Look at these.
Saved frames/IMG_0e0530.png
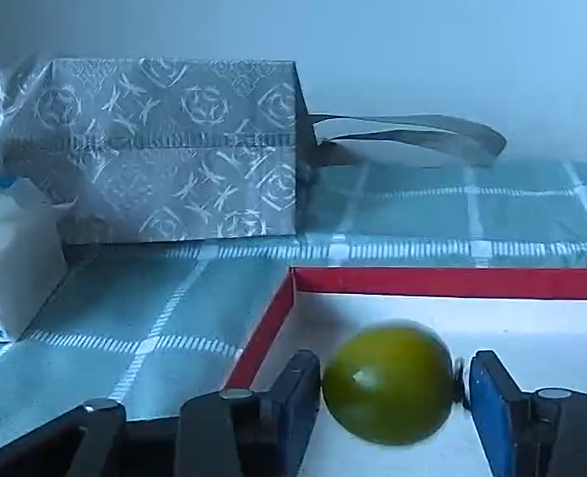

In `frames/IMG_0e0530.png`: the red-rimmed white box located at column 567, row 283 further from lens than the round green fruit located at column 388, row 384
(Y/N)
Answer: Y
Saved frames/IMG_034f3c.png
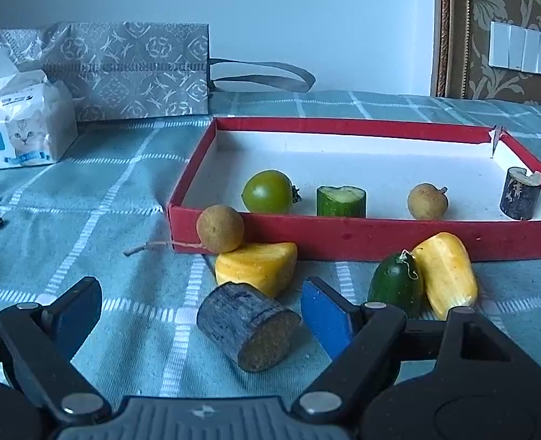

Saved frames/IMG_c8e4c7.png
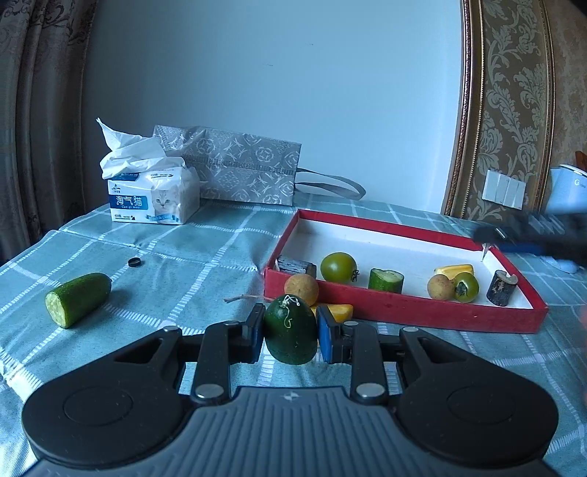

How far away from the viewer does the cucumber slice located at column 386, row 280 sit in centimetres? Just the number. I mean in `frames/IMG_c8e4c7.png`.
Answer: 22.4
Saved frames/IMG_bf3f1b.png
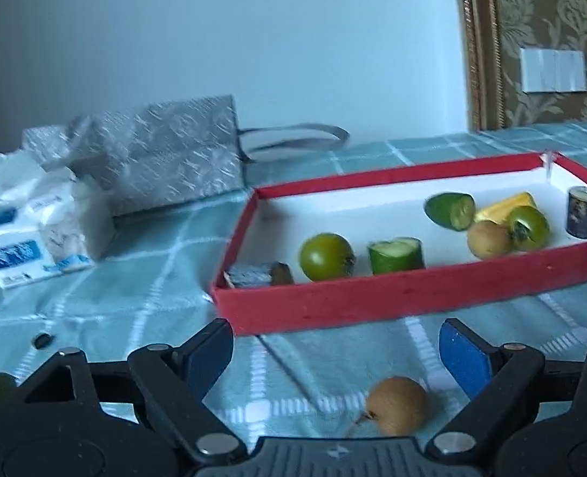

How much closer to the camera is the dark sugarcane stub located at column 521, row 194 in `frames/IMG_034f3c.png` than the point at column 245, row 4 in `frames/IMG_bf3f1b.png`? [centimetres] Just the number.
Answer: 37.3
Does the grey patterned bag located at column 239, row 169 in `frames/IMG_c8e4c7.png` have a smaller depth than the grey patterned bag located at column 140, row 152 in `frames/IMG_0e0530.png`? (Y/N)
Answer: N
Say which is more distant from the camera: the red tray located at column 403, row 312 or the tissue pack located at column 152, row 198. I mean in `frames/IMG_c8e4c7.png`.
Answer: tissue pack
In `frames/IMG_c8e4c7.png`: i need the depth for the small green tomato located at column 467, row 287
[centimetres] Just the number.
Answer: 24.9
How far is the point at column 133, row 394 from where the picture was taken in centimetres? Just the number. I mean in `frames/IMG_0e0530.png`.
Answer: 28.4
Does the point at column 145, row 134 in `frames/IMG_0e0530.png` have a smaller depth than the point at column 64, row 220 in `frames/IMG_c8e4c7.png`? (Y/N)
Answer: Y
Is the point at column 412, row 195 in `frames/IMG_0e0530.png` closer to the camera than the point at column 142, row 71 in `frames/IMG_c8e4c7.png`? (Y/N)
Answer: Y
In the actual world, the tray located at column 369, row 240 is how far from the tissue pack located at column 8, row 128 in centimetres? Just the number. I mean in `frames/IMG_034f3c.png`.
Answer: 34.8
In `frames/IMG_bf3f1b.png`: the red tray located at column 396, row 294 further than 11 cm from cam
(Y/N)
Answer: Y
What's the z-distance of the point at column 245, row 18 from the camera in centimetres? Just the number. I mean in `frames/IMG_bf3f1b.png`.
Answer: 66.9
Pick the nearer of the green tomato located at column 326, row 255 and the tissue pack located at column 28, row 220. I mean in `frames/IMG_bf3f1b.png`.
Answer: green tomato
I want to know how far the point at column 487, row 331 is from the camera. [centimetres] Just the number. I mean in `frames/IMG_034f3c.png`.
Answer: 8.9
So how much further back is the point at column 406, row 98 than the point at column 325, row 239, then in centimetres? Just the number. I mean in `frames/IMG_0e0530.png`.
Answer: 26.4
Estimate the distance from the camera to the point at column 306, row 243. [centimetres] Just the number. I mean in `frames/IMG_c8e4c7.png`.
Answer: 36.3
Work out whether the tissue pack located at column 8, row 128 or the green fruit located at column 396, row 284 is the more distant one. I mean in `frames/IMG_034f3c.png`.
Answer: tissue pack
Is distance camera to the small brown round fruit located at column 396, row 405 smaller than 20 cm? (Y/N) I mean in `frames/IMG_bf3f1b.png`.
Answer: Y
